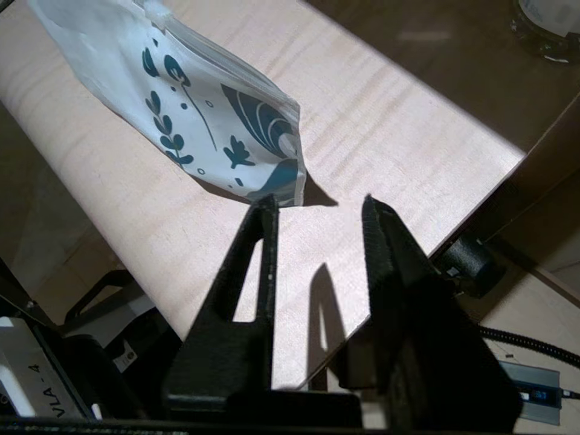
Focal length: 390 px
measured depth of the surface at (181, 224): 23.4 cm
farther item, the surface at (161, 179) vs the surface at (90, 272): The surface at (90, 272)
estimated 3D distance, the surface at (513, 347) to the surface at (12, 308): 84.9 cm
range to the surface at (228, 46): 26.3 cm
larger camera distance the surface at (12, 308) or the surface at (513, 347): The surface at (513, 347)
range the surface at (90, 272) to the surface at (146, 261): 98.0 cm
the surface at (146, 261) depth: 23.5 cm
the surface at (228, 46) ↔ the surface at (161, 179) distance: 10.1 cm
